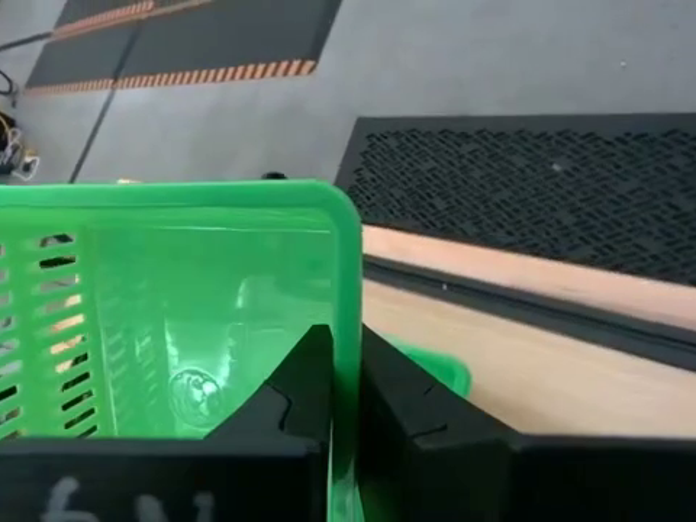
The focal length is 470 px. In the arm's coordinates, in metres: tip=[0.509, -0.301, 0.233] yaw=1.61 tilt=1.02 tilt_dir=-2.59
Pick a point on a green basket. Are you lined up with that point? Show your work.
Green basket: pixel (108, 303)
Going straight down, the gripper lands at: (609, 463)
Gap right in the image ≈ -0.087 m
Gap up in the image ≈ 0.027 m
Image right, in the arm's axes = (cos(yaw), sin(yaw)) = (cos(1.61), sin(1.61)) = (-0.039, 0.999)
Image up, in the arm's axes = (-sin(yaw), cos(yaw)) = (-0.999, -0.039)
Move = gap right × image right + gap up × image up = -0.087 × (-0.039, 0.999) + 0.027 × (-0.999, -0.039) = (-0.024, -0.088) m
New position = tip + move = (0.509, -0.301) + (-0.024, -0.088) = (0.485, -0.389) m
Distance to move = √((-0.024)² + (-0.088)²) = 0.091 m
Lined up (within 0.02 m)? 0.091 ≥ 0.02, so no
